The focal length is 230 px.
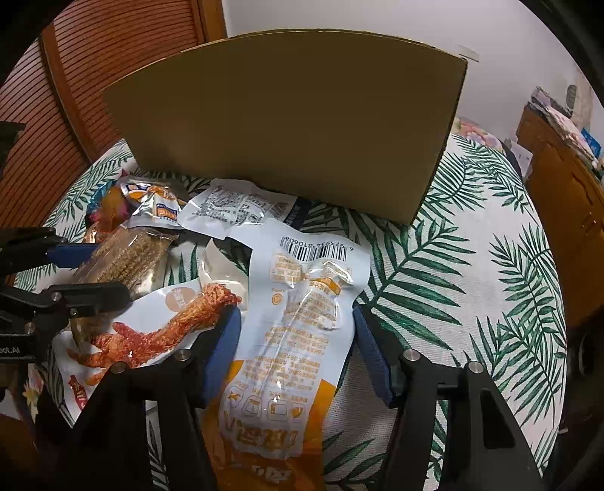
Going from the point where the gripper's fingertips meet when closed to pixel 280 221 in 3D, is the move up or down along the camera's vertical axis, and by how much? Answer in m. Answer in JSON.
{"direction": "up", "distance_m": 0.055}

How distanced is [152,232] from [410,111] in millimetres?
171

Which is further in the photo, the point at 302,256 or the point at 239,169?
the point at 239,169

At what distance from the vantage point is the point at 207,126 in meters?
0.15

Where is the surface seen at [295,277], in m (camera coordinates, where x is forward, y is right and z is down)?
(0.123, 0.000, 0.014)

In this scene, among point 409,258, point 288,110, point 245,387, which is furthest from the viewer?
point 409,258

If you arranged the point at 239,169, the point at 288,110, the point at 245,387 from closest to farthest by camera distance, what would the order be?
the point at 245,387
the point at 288,110
the point at 239,169

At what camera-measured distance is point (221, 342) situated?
0.09m

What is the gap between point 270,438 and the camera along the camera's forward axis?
0.255 ft

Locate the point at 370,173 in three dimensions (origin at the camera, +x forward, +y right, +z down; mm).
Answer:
(135, 47, -48)

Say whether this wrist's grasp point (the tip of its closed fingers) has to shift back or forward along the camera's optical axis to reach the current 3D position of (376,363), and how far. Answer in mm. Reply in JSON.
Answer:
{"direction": "back", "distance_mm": 49}

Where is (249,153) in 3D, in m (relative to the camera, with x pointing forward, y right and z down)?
(0.159, -0.034, -0.072)

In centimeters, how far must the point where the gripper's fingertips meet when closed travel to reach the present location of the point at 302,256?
3.3

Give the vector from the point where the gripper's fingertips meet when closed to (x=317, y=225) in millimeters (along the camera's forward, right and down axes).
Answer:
(33, 14, -54)

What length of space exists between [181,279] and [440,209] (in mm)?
210

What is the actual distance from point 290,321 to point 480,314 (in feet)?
0.41

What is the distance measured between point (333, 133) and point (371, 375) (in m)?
0.13

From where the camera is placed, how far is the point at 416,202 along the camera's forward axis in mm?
137

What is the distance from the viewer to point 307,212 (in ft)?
0.56

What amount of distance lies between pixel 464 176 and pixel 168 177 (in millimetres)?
323

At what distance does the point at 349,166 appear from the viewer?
0.451 feet

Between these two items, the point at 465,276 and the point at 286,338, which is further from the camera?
the point at 465,276

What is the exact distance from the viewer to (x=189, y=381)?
2.59 inches

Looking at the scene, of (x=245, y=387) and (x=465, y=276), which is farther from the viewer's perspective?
(x=465, y=276)

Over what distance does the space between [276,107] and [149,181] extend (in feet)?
0.44

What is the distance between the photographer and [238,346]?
0.11 m

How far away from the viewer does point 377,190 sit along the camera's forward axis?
14.4 centimetres
